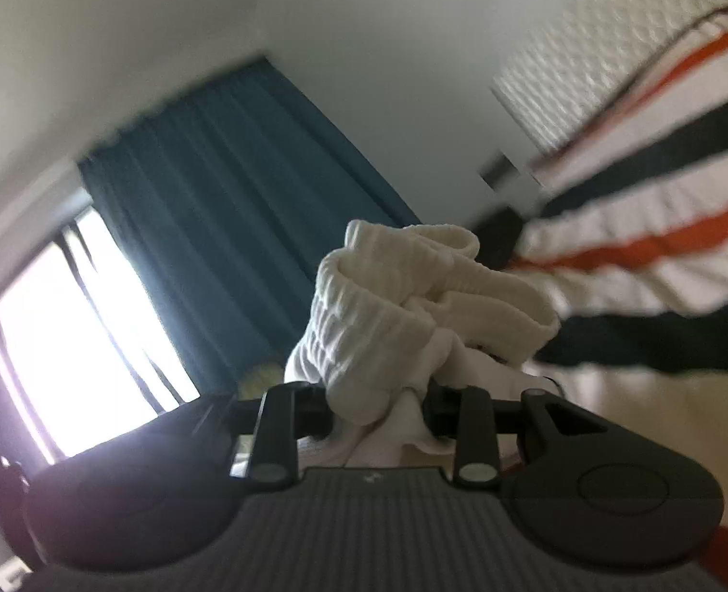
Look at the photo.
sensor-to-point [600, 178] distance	0.51 meters
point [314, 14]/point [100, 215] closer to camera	Point [314, 14]
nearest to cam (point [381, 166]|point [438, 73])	Point [438, 73]
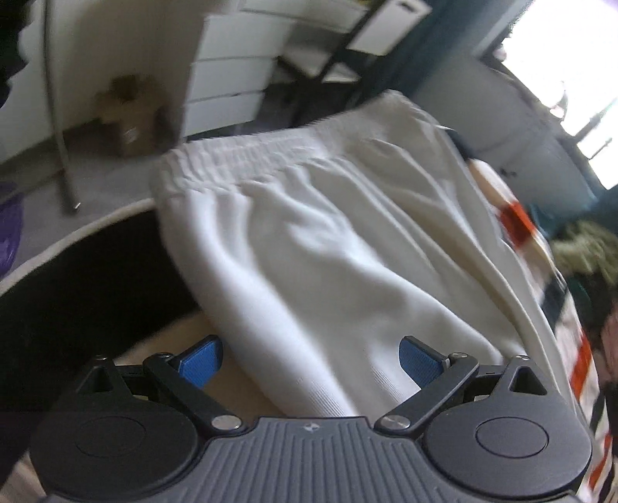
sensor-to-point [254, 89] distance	1.08 meters
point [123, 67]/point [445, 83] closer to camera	Point [123, 67]
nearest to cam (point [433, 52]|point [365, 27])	Point [365, 27]
